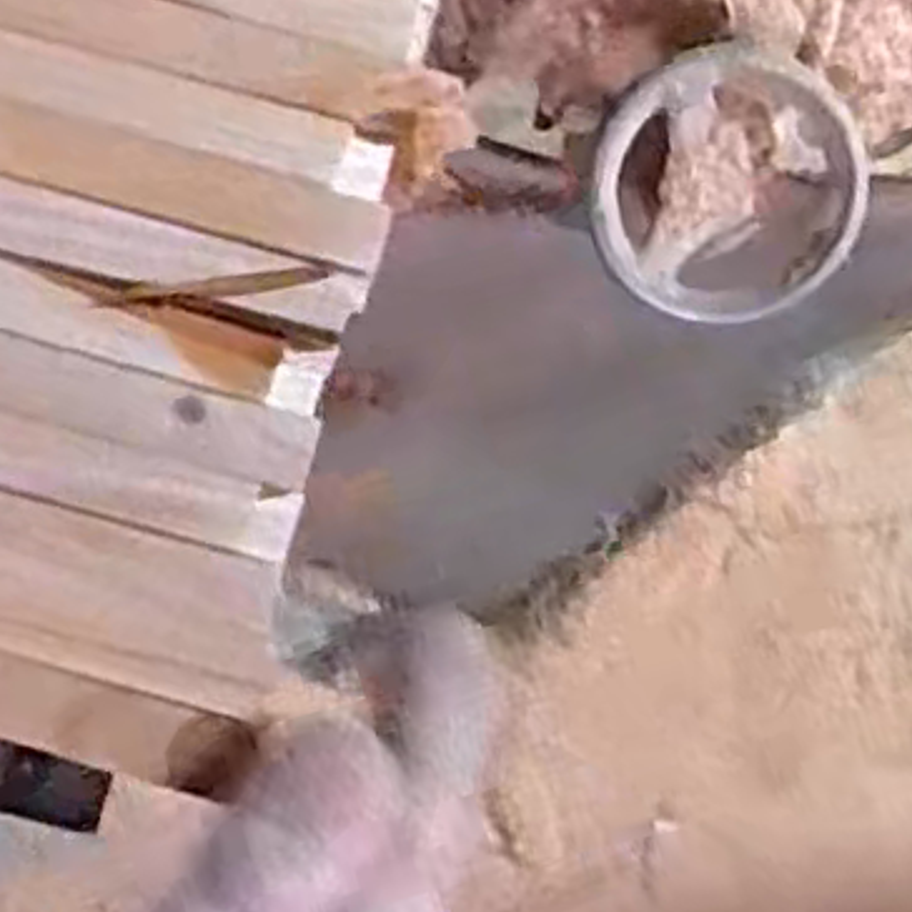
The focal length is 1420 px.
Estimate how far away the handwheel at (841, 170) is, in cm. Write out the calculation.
Edges: (588, 183), (870, 183)
Physical span ≈ 10.4 cm
Span in the image = 870 − 588 = 282 px
Depth = focal length × physical span ÷ span in the image = 1420 × 10.4 ÷ 282 = 52.4 cm
